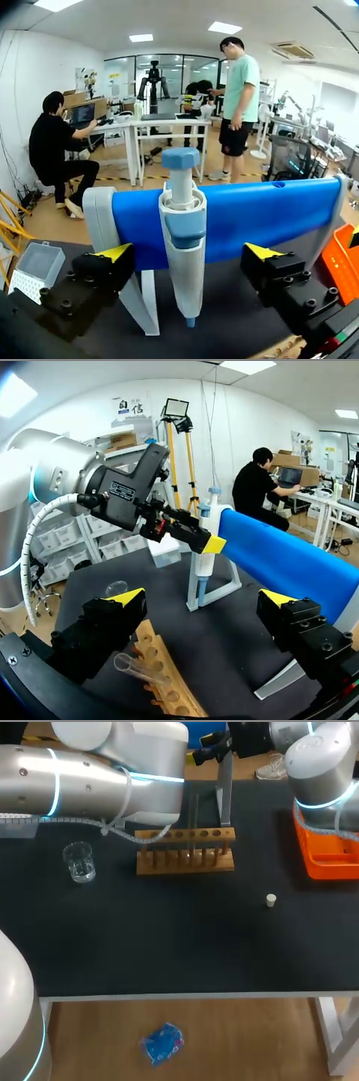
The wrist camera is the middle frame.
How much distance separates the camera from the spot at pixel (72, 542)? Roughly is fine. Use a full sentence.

The depth at the spot at pixel (72, 542) is 1.6 m.

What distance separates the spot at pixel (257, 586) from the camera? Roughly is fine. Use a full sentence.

The camera sees the spot at pixel (257, 586) at a depth of 0.4 m.

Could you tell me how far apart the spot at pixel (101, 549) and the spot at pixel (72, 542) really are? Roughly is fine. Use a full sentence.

The direct distance between the spot at pixel (101, 549) and the spot at pixel (72, 542) works out to 0.4 m.

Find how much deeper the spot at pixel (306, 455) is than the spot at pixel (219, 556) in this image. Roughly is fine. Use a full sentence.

The range offset of the spot at pixel (306, 455) beyond the spot at pixel (219, 556) is 2.3 m.

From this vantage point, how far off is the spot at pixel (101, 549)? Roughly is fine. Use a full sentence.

The camera sees the spot at pixel (101, 549) at a depth of 1.9 m.

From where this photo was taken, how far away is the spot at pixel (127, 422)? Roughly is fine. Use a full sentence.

The distance between the camera and the spot at pixel (127, 422) comes out to 1.7 m.

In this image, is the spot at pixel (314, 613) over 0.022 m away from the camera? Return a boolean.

true

